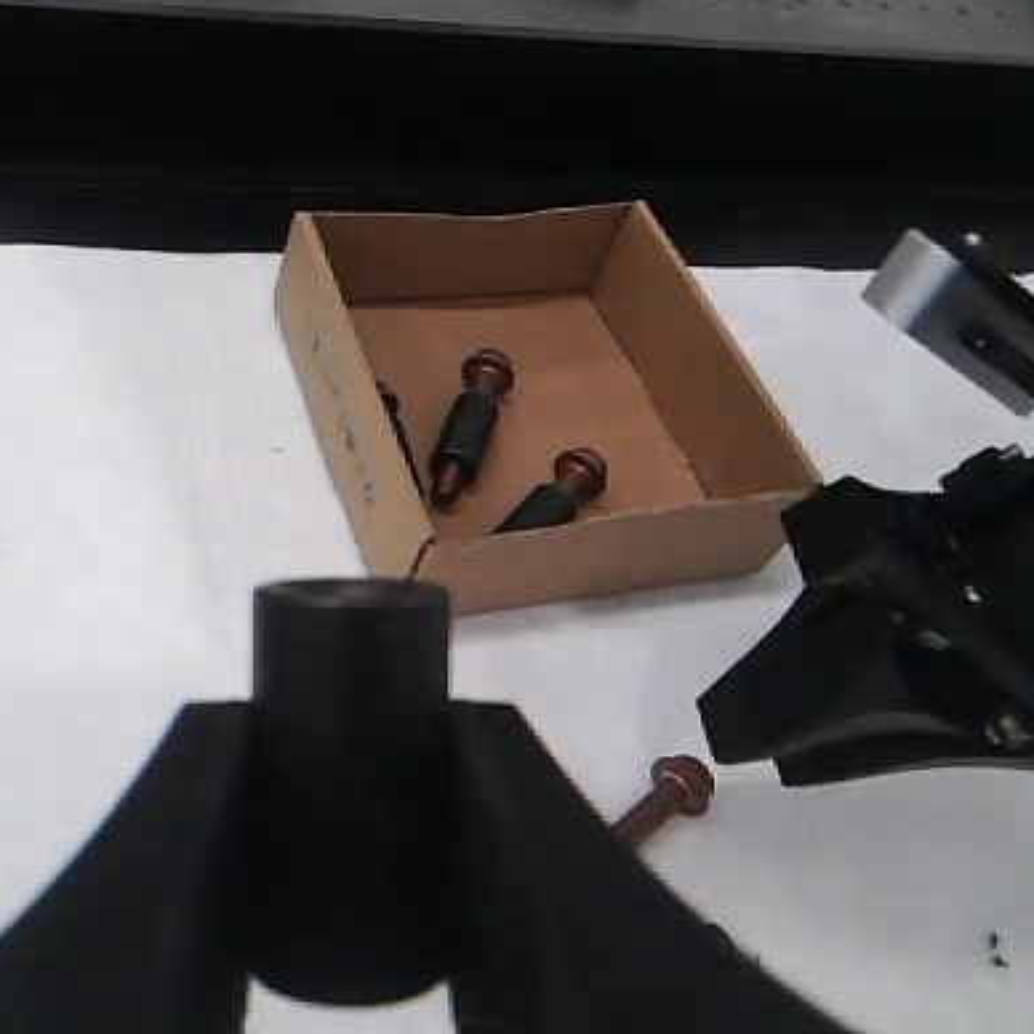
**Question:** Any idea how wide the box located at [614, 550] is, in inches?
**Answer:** About 6.2 inches across.

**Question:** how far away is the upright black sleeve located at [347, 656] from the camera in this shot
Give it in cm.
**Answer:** The depth is 10.7 centimetres.

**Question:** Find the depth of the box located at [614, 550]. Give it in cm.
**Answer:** The camera is 42.8 centimetres from the box located at [614, 550].

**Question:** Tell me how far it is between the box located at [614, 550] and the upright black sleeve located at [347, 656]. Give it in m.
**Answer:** ~0.333 metres

